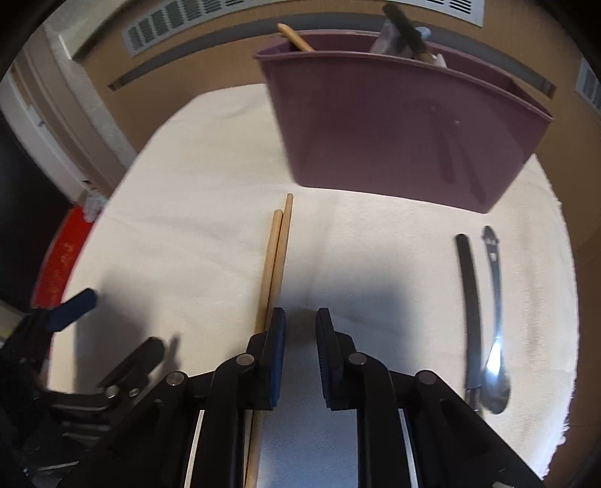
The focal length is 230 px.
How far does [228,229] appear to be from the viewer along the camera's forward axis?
0.17 metres

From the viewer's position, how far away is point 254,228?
163 mm

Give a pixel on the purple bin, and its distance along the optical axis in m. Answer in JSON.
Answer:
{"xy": [394, 131], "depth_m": 0.110}

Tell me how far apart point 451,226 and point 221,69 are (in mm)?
403

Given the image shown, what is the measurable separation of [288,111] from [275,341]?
0.12 m

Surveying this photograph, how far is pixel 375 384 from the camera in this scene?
6.1cm

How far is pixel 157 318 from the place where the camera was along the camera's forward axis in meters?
0.14

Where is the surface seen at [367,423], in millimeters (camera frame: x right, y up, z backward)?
(17, -43, -45)

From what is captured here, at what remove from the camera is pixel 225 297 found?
142mm

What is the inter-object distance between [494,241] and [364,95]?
142 mm

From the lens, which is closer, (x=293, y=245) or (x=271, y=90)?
(x=271, y=90)

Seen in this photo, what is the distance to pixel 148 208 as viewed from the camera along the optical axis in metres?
0.19

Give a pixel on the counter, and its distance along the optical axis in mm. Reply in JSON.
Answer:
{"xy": [210, 180], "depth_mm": 195}

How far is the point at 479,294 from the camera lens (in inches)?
4.62

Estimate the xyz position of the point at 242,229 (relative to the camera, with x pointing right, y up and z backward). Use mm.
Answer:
(-41, 18, -164)

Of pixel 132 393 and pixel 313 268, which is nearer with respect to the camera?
pixel 132 393

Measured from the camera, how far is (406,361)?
110 mm

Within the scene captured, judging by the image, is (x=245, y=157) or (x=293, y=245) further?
(x=245, y=157)

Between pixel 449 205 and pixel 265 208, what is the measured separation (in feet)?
0.47
